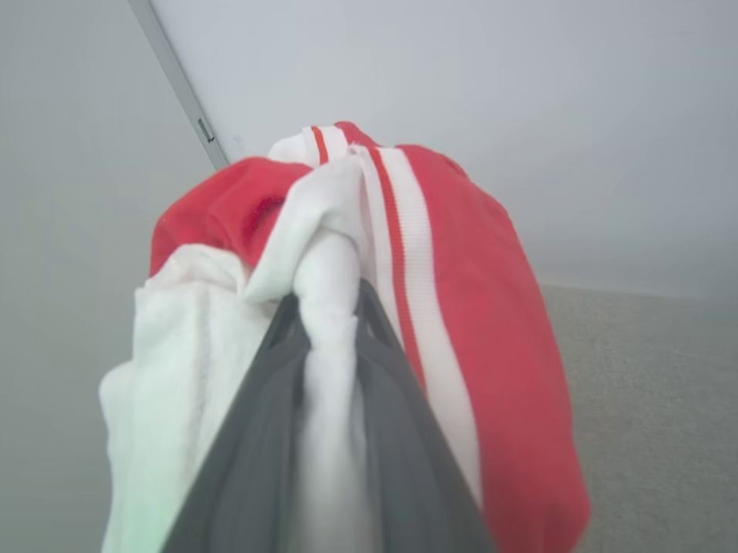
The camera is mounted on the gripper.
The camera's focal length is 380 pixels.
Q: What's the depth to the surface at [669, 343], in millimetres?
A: 302 millimetres
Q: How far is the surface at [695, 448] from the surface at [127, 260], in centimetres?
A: 56.4 centimetres
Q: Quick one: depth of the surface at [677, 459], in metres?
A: 0.240 metres
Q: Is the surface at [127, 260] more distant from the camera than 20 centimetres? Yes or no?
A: yes
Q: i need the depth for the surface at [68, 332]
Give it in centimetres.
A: 39.7 centimetres
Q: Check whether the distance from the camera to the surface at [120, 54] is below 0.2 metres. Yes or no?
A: no
